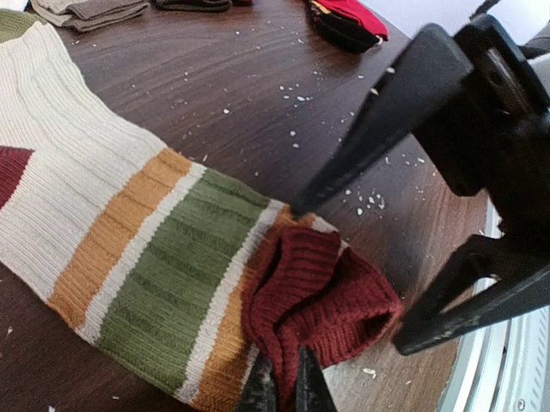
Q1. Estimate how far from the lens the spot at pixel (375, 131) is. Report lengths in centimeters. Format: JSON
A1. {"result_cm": 8.1}

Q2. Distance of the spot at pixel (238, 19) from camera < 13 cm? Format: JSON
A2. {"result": false}

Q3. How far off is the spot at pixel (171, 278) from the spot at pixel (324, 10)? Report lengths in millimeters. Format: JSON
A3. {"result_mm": 364}

